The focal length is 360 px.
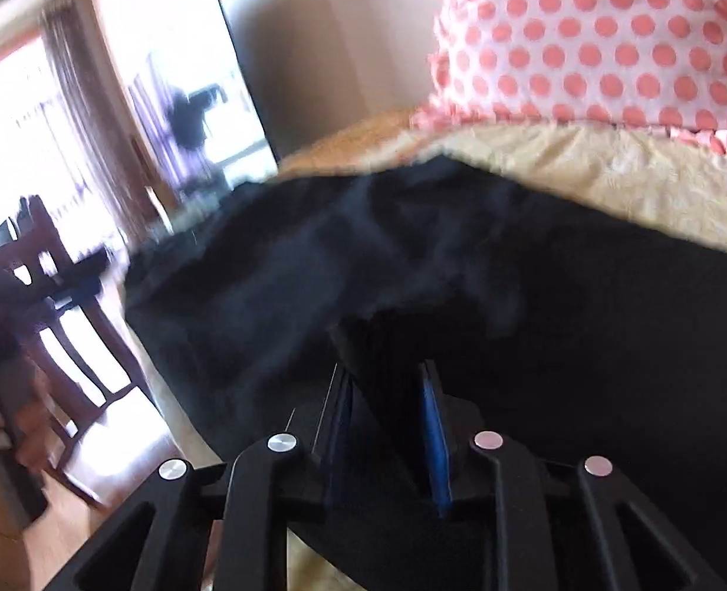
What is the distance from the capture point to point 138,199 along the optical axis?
7.751 ft

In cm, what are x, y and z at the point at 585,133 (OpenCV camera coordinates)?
(23.4, -17.2, 30.7)

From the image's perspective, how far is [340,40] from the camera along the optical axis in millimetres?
659

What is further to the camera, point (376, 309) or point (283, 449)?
point (376, 309)

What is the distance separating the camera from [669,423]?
92mm

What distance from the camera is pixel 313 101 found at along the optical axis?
843mm

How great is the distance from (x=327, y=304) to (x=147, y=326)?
15.3 centimetres

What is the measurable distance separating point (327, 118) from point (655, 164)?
792 mm

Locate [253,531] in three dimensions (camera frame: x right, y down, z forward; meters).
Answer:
(-0.020, 0.042, 0.053)

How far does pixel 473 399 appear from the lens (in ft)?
0.438

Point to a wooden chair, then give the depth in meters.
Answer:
(111, 338), 0.621 meters

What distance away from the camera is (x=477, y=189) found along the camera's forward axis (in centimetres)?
24.0

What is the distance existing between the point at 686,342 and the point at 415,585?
145 mm

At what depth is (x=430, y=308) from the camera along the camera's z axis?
0.169 meters

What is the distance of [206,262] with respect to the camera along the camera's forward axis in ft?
0.912

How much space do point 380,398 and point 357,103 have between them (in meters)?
0.796

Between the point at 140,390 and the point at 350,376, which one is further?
the point at 140,390

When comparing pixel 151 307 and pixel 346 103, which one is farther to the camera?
pixel 346 103
